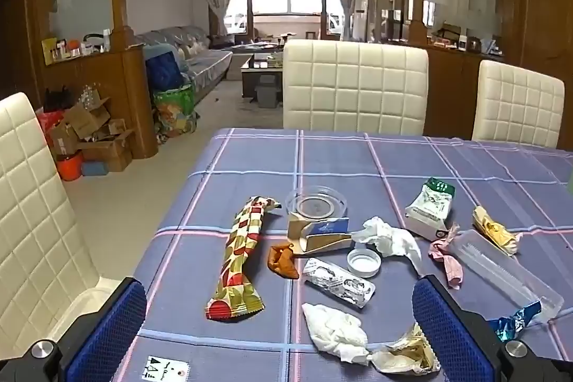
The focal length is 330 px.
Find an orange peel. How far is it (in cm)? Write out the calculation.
Location: (283, 261)
Opposite edges: (277, 244), (284, 278)
Size in the image = √((284 − 277)² + (278 − 244)²) = 35 px
Physical size ≈ 4.0 cm
Depth = focal length × physical size ÷ size in the image = 330 × 4.0 ÷ 35 = 37.7 cm
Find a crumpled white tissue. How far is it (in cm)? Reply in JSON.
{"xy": [334, 332], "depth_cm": 26.7}
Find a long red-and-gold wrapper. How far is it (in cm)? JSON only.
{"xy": [240, 258], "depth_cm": 32.6}
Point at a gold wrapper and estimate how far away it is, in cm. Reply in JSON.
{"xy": [402, 352], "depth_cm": 24.8}
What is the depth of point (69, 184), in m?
2.043
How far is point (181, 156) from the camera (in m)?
2.375
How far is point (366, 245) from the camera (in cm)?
39.6
